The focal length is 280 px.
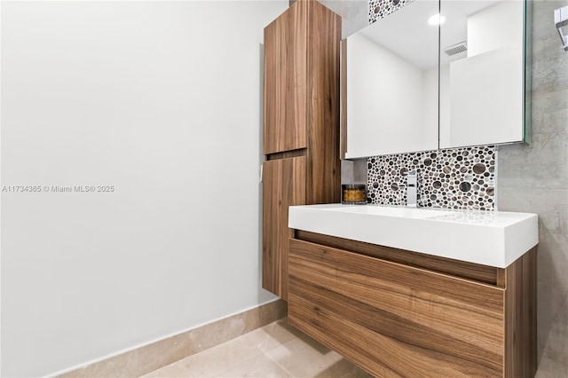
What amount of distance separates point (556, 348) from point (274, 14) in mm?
2060

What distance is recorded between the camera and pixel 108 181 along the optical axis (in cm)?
120

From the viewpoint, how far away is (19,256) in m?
1.03

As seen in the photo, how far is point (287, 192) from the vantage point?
145 centimetres

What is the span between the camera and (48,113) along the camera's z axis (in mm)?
1077

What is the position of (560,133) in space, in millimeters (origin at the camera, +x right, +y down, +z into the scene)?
(905, -182, 914)

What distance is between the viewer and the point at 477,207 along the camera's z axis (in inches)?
43.1

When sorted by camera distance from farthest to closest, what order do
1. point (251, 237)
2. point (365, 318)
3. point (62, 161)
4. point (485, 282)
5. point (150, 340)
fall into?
point (251, 237), point (150, 340), point (62, 161), point (365, 318), point (485, 282)

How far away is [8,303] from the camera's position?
101 cm

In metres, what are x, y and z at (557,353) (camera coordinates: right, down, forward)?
(0.92, 0.55, 0.94)

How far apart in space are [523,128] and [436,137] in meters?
0.28

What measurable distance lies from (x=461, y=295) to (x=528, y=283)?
1.17 feet

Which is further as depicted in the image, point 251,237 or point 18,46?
point 251,237

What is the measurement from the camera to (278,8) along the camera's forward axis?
69.5 inches

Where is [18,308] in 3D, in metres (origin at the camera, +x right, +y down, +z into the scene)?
(-0.98, 0.44, 1.03)

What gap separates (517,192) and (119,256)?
1.60m

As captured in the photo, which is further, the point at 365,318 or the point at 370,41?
the point at 370,41

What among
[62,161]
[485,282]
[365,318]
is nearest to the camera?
[485,282]

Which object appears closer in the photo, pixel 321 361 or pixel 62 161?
pixel 62 161

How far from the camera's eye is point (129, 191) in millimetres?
1244

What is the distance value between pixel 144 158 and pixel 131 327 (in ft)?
2.51

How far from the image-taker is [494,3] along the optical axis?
3.29 ft

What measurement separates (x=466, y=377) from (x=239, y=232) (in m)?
1.16
